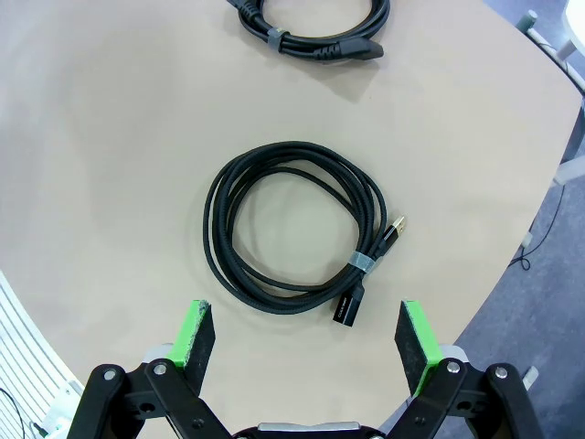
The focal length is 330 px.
Camera distance of the gold-tipped connector at (395, 226)? No need to be exact. 24 centimeters.
Estimate the distance from the camera to the point at (547, 221). No need to be exact. The point at (547, 221) sits about 108 centimeters away.
Any idea how far the point at (289, 241) is from the point at (543, 231)? No need to be exact. roughly 130 centimeters
What's the distance from my viewpoint to the point at (306, 90)? No need to be exact. Around 27 centimeters.
Work out how far the point at (289, 241) is from the camera's viewpoint. No need to be exact. Its depth is about 26 centimeters.
quick q: the point at (228, 273) under 50 centimeters from the cam? (yes/no) yes
What's the spatial distance between the gold-tipped connector at (395, 226) and the point at (301, 223)? No need to be exact. Straight line: 7 centimeters.
